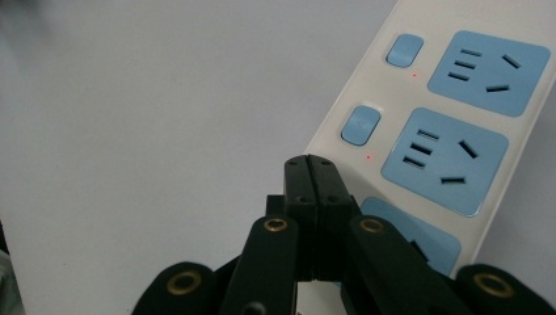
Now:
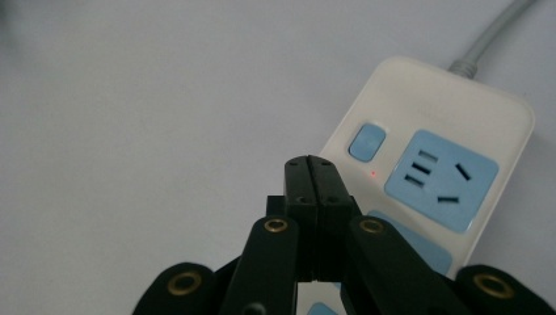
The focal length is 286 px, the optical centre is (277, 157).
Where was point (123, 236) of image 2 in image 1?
[159, 179]
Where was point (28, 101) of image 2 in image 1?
[61, 72]
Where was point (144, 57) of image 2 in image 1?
[171, 19]
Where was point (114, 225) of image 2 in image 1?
[149, 170]
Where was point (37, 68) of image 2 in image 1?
[68, 43]
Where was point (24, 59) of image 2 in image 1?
[56, 36]
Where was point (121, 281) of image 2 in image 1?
[159, 220]
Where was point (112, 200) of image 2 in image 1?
[146, 148]
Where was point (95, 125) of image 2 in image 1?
[126, 84]
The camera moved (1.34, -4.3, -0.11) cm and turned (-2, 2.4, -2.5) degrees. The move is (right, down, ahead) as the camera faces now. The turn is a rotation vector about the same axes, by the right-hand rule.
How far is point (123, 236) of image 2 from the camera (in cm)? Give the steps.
In image 1: (159, 179)
Lens distortion: small
Without the rotation = (159, 179) rotated by (2, -2.4, 2.5) degrees = (144, 164)
Shift in y = 164 - 236 = -72 px
Pixels from centre = 164 - 157 = 7 px
Depth = (focal length · move down - pixels from centre · move ahead) / shift = (286 · (-4.3) - 7 · (-0.11)) / (-72) = (-1229.8 - (-0.77)) / (-72) = -1229.03 / (-72) = 17.1 cm
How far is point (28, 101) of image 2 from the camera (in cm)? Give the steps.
In image 1: (61, 72)
Lens distortion: small
Without the rotation = (61, 72) rotated by (2, -2.4, 2.5) degrees = (43, 48)
Shift in y = 48 - 101 = -53 px
Pixels from centre = 48 - 157 = -109 px
Depth = (focal length · move down - pixels from centre · move ahead) / shift = (286 · (-4.3) - (-109) · (-0.11)) / (-53) = (-1229.8 - 11.99) / (-53) = -1241.79 / (-53) = 23.4 cm
